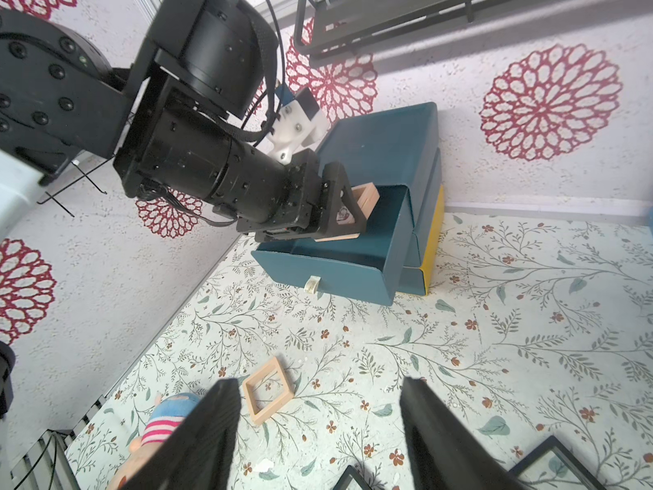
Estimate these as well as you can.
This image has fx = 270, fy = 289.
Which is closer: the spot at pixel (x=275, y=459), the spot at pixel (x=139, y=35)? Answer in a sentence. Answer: In the depth comparison of the spot at pixel (x=275, y=459) and the spot at pixel (x=139, y=35), the closer one is the spot at pixel (x=275, y=459).
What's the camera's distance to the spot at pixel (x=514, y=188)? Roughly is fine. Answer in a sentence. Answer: From the viewpoint of this photo, the spot at pixel (x=514, y=188) is 541 millimetres away.
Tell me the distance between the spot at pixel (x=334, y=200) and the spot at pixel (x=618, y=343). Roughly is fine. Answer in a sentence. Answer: The distance from the spot at pixel (x=334, y=200) to the spot at pixel (x=618, y=343) is 398 millimetres.
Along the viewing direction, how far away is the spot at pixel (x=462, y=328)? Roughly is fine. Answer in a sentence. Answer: The estimated depth of the spot at pixel (x=462, y=328) from the camera is 422 millimetres.
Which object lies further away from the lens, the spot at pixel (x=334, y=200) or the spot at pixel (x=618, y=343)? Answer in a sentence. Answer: Of the spot at pixel (x=334, y=200) and the spot at pixel (x=618, y=343), the one farther from the camera is the spot at pixel (x=618, y=343).
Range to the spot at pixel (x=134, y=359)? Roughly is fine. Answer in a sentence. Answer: The z-distance from the camera to the spot at pixel (x=134, y=359) is 693 millimetres.
